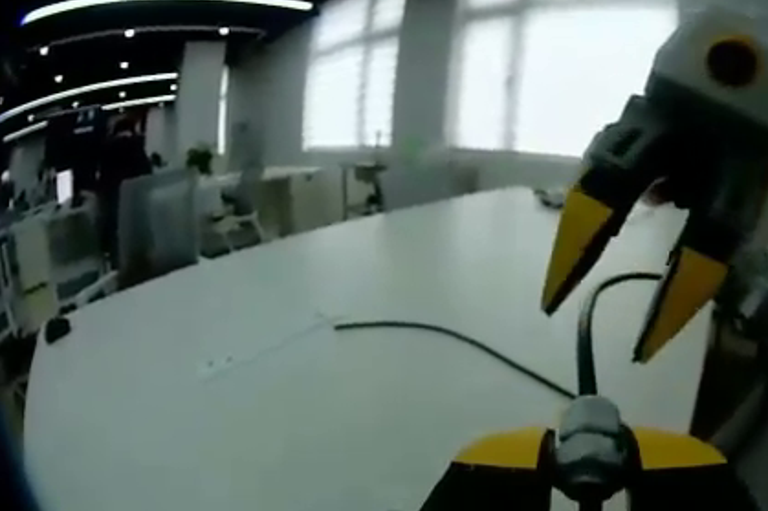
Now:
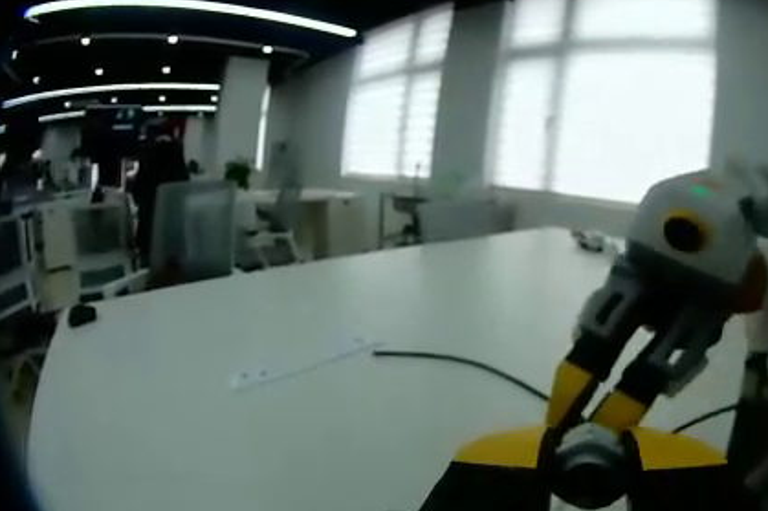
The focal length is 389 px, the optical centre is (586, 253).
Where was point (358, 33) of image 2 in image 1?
[314, 6]
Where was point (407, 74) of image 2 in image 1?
[365, 42]
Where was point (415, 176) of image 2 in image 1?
[376, 145]
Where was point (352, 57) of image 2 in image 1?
[309, 30]
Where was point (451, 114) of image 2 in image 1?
[410, 79]
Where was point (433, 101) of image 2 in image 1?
[391, 68]
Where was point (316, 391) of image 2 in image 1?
[282, 371]
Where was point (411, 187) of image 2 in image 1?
[372, 156]
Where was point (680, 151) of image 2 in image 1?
hidden
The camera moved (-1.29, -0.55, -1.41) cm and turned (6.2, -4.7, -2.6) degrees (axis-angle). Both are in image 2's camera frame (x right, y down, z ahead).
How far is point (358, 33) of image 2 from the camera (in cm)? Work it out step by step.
Same point in image 1: (314, 6)
Lens distortion: too large to triangulate
Depth ≈ 318.2 cm
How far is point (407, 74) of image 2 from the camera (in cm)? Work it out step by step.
Same point in image 1: (365, 42)
Lens distortion: too large to triangulate
Depth ≈ 309.5 cm
